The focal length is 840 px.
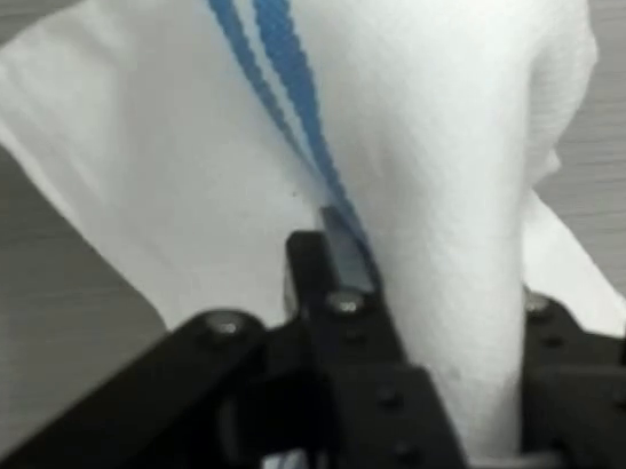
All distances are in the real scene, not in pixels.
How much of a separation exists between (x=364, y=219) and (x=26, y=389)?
0.485 ft

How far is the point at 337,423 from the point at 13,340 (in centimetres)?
16.6

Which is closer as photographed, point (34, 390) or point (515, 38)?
point (515, 38)

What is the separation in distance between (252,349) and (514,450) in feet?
0.127

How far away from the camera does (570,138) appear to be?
0.845 ft

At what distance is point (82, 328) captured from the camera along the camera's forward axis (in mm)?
244

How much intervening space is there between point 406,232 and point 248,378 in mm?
34

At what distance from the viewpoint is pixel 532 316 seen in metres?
0.132

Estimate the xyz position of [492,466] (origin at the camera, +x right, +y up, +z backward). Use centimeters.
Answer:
(2.1, -2.7, -10.3)

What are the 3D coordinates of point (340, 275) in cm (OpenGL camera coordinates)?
(0.4, -0.7, -14.5)

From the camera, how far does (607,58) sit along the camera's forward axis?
0.253 metres

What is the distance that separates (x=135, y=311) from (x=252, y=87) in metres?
0.111

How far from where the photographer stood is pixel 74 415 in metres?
0.102

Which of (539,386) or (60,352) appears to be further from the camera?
(60,352)

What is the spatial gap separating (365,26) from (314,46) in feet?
0.035

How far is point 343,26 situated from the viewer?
13.6cm

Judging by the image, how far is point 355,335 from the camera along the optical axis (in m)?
0.123

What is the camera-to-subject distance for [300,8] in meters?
0.140

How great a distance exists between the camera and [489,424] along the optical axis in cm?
12.4

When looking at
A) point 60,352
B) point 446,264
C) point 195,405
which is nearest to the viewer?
point 195,405

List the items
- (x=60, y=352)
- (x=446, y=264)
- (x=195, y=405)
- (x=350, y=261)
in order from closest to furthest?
(x=195, y=405) → (x=446, y=264) → (x=350, y=261) → (x=60, y=352)

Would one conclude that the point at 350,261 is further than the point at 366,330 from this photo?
Yes

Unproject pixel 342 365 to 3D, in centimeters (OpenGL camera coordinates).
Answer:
(0.4, -1.7, -11.1)
